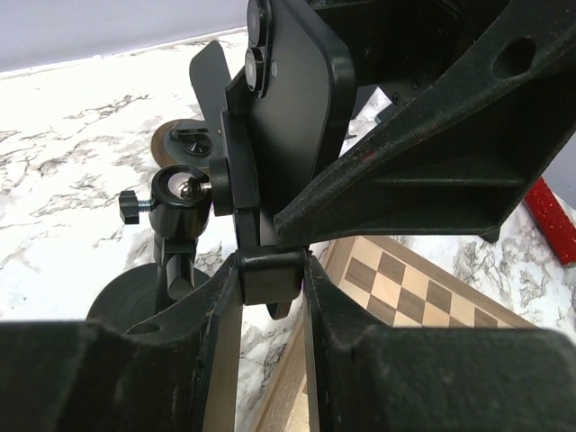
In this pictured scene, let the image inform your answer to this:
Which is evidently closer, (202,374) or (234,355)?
(202,374)

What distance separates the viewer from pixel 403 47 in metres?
0.152

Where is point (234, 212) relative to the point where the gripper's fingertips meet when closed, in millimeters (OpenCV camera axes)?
(-17, -22, -1)

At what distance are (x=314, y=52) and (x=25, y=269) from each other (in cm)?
29.5

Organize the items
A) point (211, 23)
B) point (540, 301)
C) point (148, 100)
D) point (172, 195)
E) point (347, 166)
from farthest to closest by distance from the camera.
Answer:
point (211, 23)
point (540, 301)
point (148, 100)
point (172, 195)
point (347, 166)

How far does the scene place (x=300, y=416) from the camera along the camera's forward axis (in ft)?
0.869

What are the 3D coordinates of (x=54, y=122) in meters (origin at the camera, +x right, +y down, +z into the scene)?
(-0.244, -0.101, 0.360)

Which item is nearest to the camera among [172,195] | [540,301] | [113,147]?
[172,195]

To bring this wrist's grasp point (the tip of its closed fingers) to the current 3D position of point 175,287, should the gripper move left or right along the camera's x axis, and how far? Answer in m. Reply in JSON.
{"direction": "left", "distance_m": 0.046}

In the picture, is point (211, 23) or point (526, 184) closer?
point (526, 184)

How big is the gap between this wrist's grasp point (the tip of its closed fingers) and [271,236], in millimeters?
13

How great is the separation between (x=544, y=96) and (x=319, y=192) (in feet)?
0.218

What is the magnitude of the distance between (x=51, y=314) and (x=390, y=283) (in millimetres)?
304

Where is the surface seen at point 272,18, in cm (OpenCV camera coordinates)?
(-0.6, -6.5, 11.3)

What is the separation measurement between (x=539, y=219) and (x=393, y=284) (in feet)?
1.202

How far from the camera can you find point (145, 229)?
330mm

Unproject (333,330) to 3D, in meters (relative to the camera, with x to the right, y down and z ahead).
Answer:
(0.009, 0.023, 0.072)

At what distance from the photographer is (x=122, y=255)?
12.19 inches

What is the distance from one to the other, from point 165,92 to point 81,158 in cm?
14.6

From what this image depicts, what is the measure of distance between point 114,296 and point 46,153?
17.1 centimetres

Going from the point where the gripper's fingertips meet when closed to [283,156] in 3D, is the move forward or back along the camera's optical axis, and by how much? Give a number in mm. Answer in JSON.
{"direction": "back", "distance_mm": 24}

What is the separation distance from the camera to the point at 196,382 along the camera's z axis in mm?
66

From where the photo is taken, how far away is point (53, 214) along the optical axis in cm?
30.7

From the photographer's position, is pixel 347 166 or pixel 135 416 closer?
pixel 135 416

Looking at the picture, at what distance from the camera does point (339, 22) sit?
0.147 metres

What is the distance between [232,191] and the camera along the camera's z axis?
148 millimetres

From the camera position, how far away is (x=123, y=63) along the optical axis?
44.5 cm
